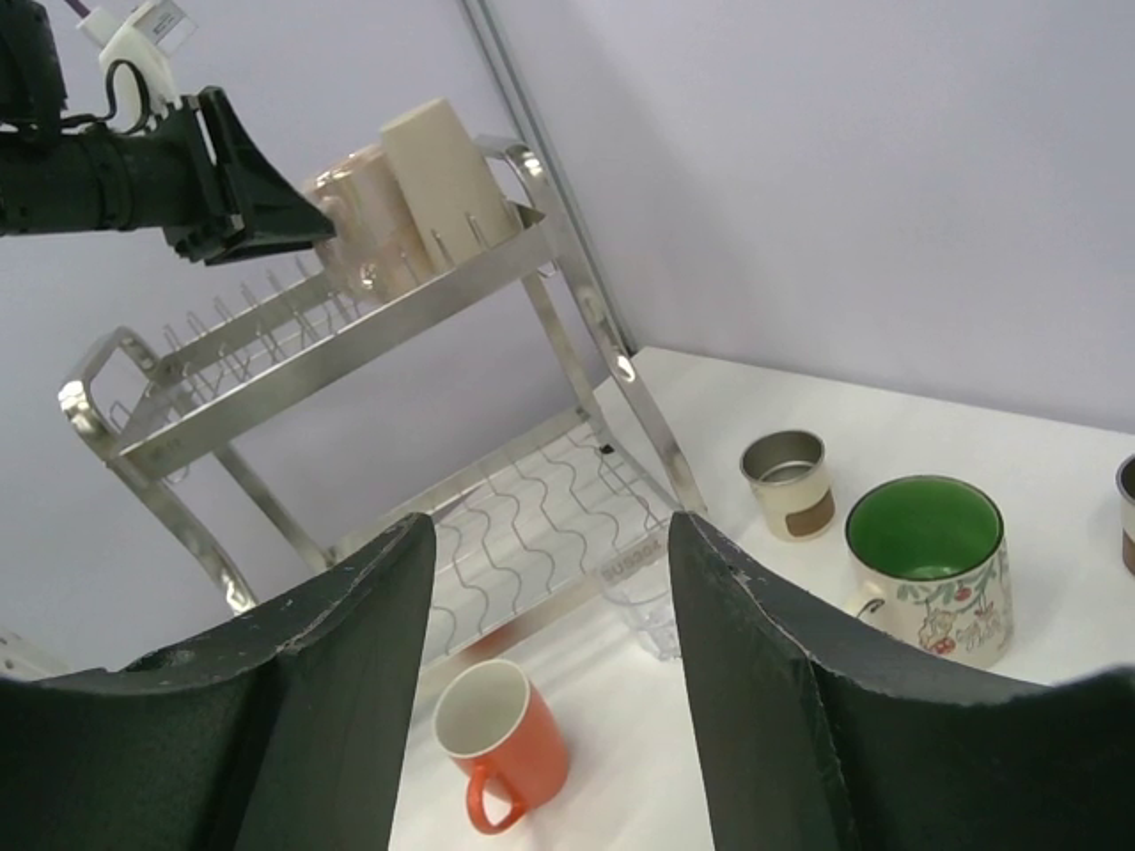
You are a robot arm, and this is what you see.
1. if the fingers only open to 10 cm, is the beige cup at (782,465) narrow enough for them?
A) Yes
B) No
A) Yes
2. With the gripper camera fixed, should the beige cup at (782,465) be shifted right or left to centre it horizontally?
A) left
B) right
A) left
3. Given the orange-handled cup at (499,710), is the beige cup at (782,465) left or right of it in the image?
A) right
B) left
A) right
